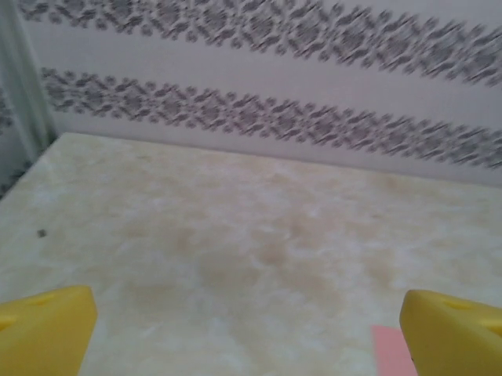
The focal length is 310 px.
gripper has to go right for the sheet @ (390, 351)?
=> Yes.
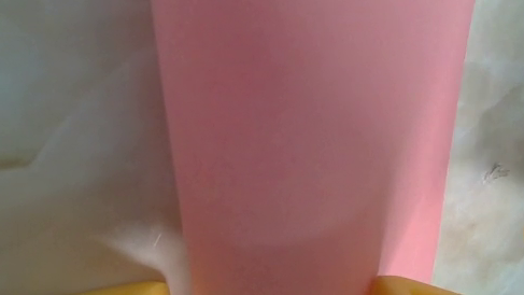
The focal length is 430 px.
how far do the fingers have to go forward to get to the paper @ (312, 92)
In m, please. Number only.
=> 0.007
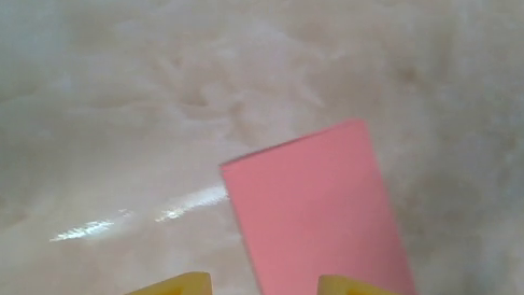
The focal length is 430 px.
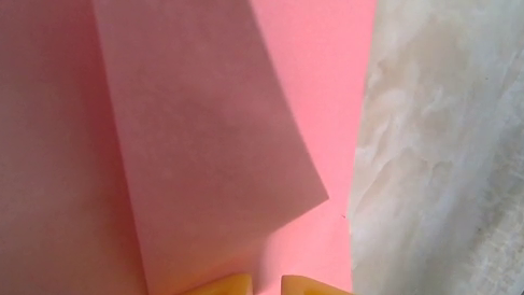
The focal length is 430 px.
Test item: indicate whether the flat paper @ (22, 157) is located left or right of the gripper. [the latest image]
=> left
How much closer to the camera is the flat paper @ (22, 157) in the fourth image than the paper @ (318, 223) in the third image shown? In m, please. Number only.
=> 0.163
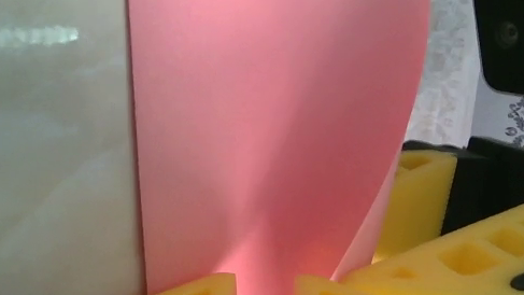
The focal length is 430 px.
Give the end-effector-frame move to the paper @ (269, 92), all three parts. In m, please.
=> right 0.001; up 0.037; forward 0.026
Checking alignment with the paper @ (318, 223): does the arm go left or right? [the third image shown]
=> right
